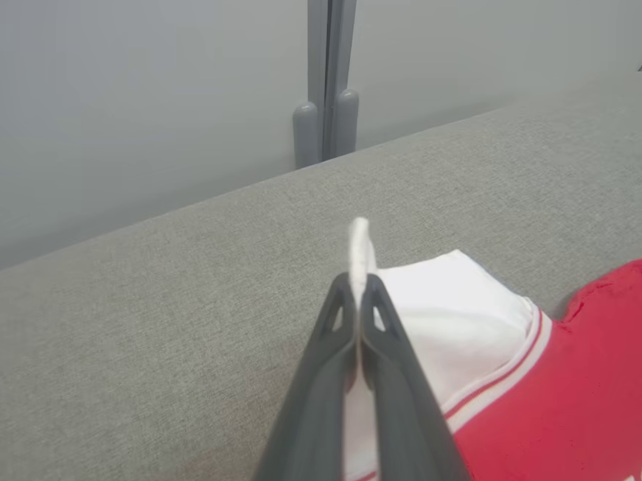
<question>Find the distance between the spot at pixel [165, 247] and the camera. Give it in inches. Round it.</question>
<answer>10</answer>
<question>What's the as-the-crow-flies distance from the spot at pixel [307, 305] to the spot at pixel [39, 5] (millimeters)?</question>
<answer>326</answer>
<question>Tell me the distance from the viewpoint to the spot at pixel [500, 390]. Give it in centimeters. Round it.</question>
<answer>17</answer>
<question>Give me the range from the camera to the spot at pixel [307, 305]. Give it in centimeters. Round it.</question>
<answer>21</answer>
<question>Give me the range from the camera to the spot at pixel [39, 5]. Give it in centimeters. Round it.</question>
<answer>31</answer>
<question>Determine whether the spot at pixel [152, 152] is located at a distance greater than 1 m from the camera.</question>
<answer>no</answer>
